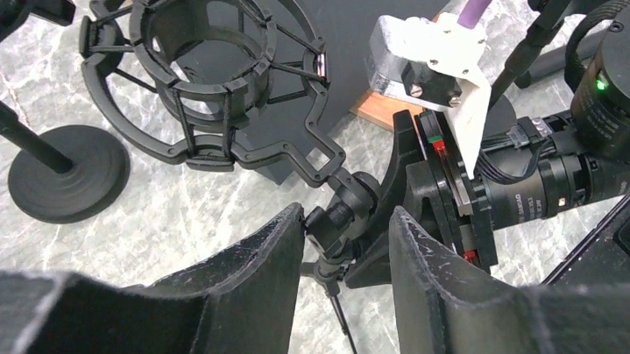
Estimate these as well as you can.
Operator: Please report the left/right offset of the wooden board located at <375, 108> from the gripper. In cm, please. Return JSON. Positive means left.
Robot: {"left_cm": -1.9}
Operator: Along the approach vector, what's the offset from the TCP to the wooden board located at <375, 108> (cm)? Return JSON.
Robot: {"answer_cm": 28.0}
